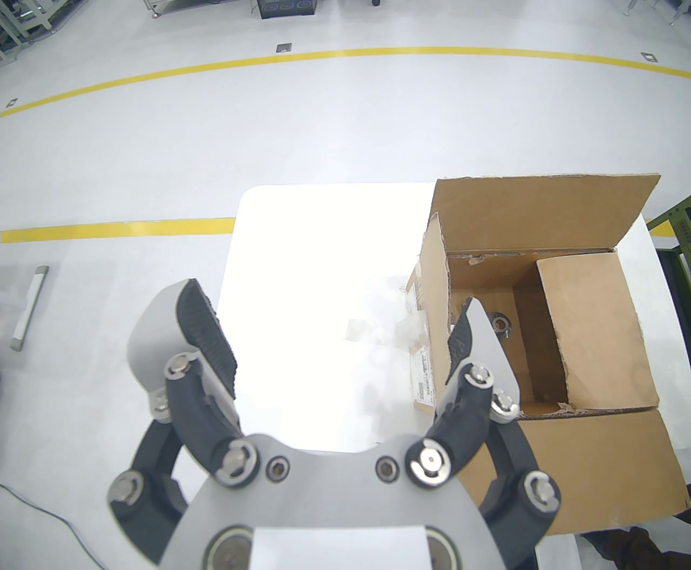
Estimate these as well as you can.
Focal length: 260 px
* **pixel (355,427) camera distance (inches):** 18.4
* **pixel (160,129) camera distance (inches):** 65.4
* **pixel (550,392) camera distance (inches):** 16.5
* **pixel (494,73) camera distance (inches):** 62.8
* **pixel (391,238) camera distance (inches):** 23.1
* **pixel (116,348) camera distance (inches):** 47.1
